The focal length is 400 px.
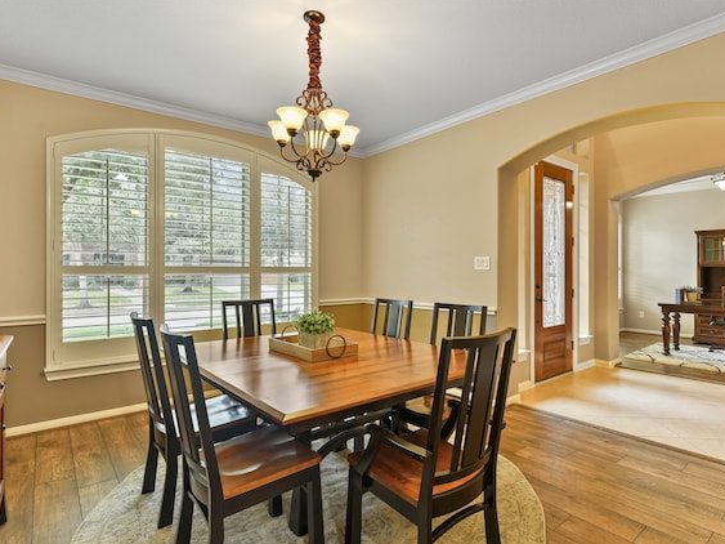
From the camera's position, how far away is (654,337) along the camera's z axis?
7316 mm

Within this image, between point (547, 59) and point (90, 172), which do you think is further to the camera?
point (90, 172)

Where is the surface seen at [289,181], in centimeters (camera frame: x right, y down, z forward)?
(-78, -97, 436)

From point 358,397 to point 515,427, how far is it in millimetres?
2196

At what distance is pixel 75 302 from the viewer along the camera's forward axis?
10.7ft

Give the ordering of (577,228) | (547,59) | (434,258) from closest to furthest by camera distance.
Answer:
(547,59) → (434,258) → (577,228)

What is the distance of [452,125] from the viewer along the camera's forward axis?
12.8 feet

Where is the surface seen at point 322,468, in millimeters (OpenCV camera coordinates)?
(-246, 1235, 2547)

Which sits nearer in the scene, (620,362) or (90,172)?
(90,172)

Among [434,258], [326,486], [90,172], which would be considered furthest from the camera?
[434,258]

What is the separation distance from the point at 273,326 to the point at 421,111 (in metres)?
2.34

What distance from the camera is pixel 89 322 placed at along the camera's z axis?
10.9ft

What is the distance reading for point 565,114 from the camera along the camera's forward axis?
9.81 feet

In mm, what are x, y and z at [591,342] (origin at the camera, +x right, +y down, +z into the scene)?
(3038, 928, 5190)

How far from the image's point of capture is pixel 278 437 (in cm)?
188

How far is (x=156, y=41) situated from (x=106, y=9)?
1.12 feet

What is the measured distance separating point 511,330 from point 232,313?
3.10 m

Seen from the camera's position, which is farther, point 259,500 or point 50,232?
point 50,232

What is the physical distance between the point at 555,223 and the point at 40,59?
498cm

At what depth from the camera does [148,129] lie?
352 cm

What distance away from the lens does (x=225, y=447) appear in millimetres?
1805

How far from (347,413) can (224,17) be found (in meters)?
2.29

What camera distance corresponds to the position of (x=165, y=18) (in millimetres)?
2395
